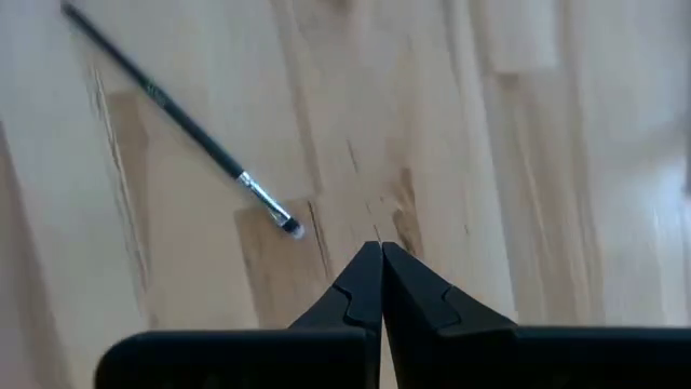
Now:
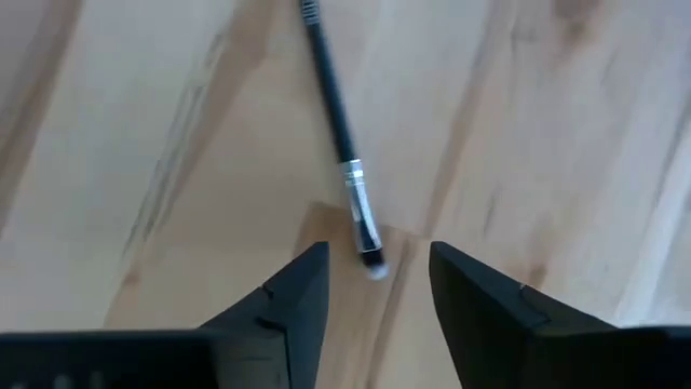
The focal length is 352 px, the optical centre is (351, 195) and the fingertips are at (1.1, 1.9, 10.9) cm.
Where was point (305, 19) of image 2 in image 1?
[159, 104]
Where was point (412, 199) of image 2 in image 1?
[295, 175]
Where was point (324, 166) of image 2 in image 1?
[227, 186]
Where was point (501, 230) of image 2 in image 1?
[366, 161]
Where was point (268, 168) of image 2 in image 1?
[193, 206]
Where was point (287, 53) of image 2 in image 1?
[162, 129]
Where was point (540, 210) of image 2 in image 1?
[386, 135]
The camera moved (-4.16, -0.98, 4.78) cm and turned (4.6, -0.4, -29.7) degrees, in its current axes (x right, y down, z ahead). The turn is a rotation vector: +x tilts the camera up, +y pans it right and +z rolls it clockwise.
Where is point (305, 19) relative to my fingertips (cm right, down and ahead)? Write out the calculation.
Same point in image 1: (159, 104)
Lens distortion: small
Corrected for the turn = (159, 104) rotated by (-4.6, 0.4, 29.7) degrees = (228, 53)
Shift in x = 228 − 305 = -77 px
Pixels from centre = 228 − 351 = -123 px
Depth = (focal length × move right − pixels from centre × move ahead) ÷ shift = (352 × (-4.16) − (-123) × 4.78) ÷ (-77) = (-1464.32 − (-587.94)) ÷ (-77) = -876.38 ÷ (-77) = 11.4 cm
Right of the camera = (x − centre x) × depth ÷ focal length = (305 − 351) × 11.4 ÷ 352 = -1.5 cm
Down from the camera = (y − centre y) × depth ÷ focal length = (19 − 195) × 11.4 ÷ 352 = -5.7 cm
Offset = (right, down, depth) − fingertips = (-1.5, -5.7, 11.4) − (1.1, 1.9, 10.9) = (-2.6, -7.6, 0.5) cm
Is that point where the fingertips would close? no
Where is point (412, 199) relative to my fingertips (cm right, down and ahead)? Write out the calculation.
Same point in image 1: (295, 175)
Lens distortion: small
Corrected for the turn = (295, 175) rotated by (-4.6, 0.4, 29.7) degrees = (308, 178)
Shift in x = 308 − 412 = -104 px
Pixels from centre = 308 − 351 = -43 px
Depth = (focal length × move right − pixels from centre × move ahead) ÷ shift = (352 × (-4.16) − (-43) × 4.78) ÷ (-104) = (-1464.32 − (-205.54)) ÷ (-104) = -1258.78 ÷ (-104) = 12.1 cm
Right of the camera = (x − centre x) × depth ÷ focal length = (412 − 351) × 12.1 ÷ 352 = 2.1 cm
Down from the camera = (y − centre y) × depth ÷ focal length = (199 − 195) × 12.1 ÷ 352 = 0.1 cm
Offset = (right, down, depth) − fingertips = (2.1, 0.1, 12.1) − (1.1, 1.9, 10.9) = (1.0, -1.8, 1.2) cm
Is that point where the fingertips would close? no
